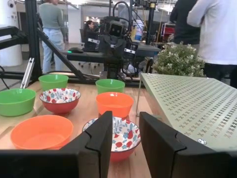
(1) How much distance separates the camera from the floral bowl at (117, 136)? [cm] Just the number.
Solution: 36.7
